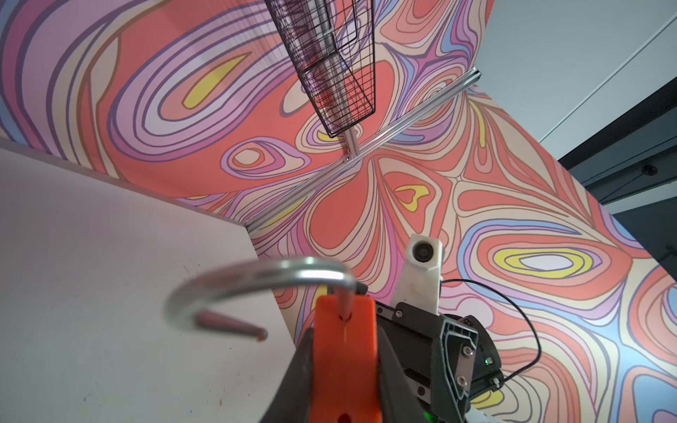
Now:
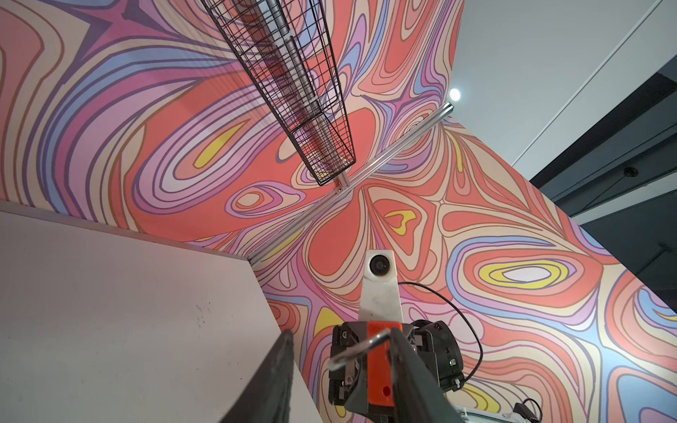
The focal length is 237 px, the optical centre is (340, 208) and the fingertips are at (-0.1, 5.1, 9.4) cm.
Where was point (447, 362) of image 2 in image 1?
[483, 361]
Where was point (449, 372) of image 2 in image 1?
[486, 371]
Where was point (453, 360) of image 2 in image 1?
[489, 358]
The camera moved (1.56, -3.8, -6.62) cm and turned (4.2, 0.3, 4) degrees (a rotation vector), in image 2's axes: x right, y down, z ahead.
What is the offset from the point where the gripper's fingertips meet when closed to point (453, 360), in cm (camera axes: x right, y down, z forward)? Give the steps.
In image 1: (489, 358)
Lens distortion: small
Without the rotation = (489, 358) rotated by (-4.2, -0.3, -4) degrees = (506, 371)
Disparity in x = 506 − 453 = 53 px
Pixels from centre = 506 − 340 = 166 px
Depth = (focal length × move right − pixels from centre × move ahead) ÷ disparity = (237 × 1.56 − 166 × (-6.62)) ÷ 53 = (369.72 − (-1098.92)) ÷ 53 = 1468.64 ÷ 53 = 27.7 cm
Right of the camera ≈ 13.2 cm
Down from the camera ≈ 16.7 cm
Offset = (right, down, depth) − fingertips = (13.2, 16.7, 27.7) − (-0.1, 5.1, 9.4) = (13.3, 11.6, 18.3) cm
Would the fingertips close on that exact spot? no
